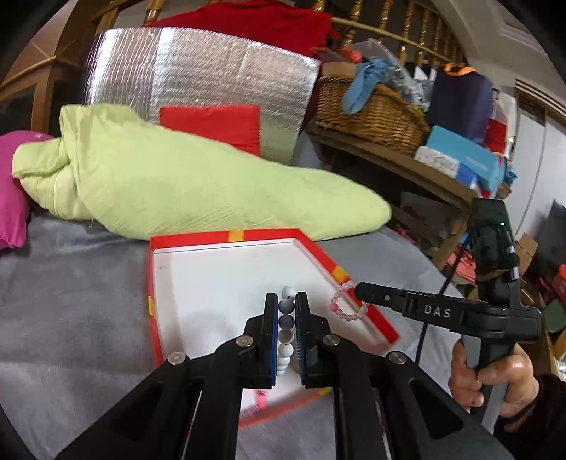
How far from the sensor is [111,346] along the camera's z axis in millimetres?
156

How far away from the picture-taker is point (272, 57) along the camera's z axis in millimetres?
660

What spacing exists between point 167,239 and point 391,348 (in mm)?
359

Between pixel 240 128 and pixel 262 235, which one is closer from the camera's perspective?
pixel 262 235

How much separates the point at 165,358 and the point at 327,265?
0.887ft

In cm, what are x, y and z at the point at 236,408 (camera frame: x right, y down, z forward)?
(-1.3, 4.6, 4.7)

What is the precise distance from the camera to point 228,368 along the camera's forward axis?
0.06m

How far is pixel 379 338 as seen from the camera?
251mm

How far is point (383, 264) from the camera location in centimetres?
44.2

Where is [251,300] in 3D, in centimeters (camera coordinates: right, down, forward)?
(-3.9, 7.3, 26.7)

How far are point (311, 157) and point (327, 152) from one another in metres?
0.09

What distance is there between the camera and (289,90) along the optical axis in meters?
0.78

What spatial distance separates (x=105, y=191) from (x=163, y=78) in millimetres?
675

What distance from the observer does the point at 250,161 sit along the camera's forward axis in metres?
0.37

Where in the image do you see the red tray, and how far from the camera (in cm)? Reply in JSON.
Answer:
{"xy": [320, 251], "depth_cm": 35.9}

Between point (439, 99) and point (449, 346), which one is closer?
point (449, 346)

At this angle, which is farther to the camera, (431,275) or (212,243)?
(431,275)

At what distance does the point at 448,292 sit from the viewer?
414 millimetres
